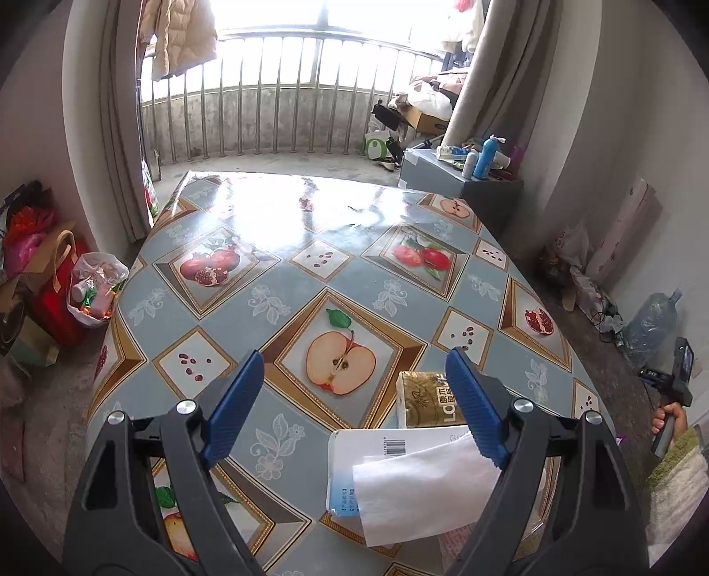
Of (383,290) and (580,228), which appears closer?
(383,290)

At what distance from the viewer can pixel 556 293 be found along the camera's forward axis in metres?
1.16

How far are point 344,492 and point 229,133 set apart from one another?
8.025 feet

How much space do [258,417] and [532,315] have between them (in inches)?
14.96

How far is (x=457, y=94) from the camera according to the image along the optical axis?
1219mm

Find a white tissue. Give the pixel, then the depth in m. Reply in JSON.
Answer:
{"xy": [425, 492], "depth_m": 0.140}

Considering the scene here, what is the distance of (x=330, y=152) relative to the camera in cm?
219.4

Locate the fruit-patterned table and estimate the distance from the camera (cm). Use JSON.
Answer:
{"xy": [275, 283], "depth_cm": 32.5}

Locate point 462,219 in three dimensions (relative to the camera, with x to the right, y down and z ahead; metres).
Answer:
(0.216, -0.129, 0.516)

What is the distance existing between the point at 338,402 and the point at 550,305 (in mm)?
1279

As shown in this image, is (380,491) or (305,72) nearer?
(380,491)

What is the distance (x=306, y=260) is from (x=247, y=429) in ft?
0.76

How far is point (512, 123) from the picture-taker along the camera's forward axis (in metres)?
1.16

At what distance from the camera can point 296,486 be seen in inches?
6.61

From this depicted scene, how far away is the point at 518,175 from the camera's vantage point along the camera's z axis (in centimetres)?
120.9

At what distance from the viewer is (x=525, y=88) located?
3.265 feet

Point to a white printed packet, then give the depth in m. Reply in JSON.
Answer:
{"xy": [352, 460], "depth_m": 0.170}

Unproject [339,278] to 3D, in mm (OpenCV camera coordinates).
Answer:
(-22, -7, 349)

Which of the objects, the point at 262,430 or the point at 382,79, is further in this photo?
the point at 382,79

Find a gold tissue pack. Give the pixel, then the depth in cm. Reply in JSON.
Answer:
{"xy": [422, 401], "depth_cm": 21.0}

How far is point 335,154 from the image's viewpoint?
7.162 ft
